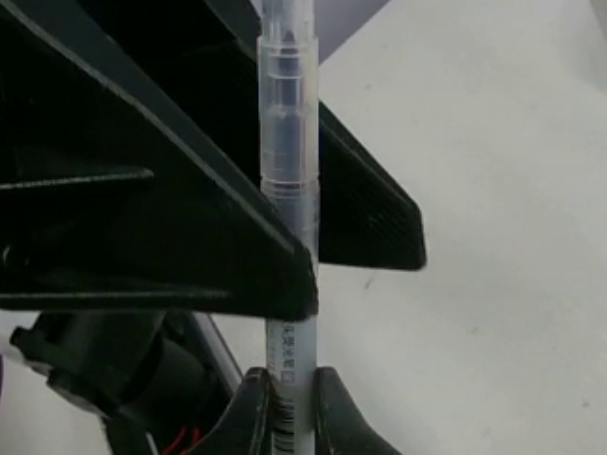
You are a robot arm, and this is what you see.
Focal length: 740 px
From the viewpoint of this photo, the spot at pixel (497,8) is 63.3 cm away.
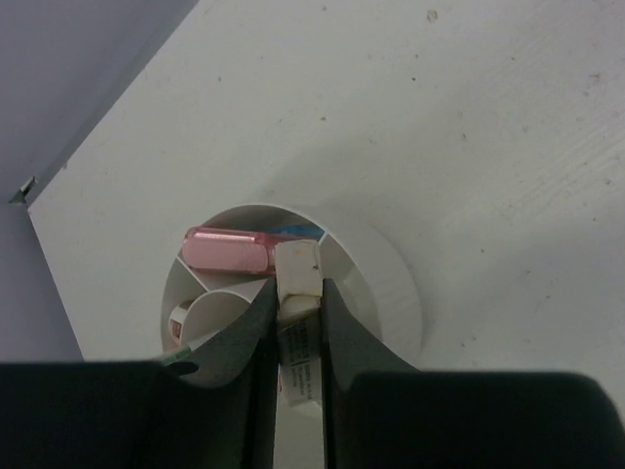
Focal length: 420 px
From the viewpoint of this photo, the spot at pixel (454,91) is 26.2 cm away.
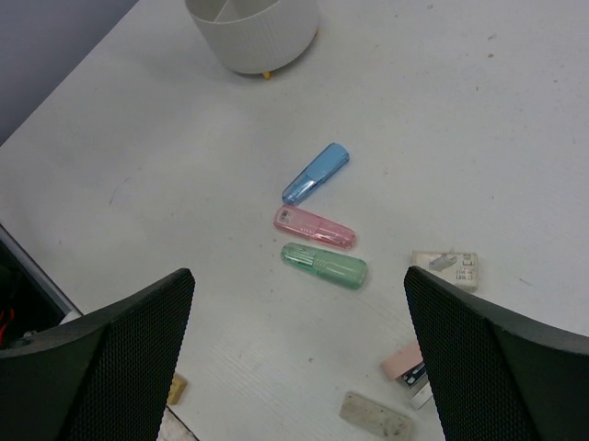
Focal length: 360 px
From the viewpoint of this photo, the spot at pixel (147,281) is 39.5 cm away.
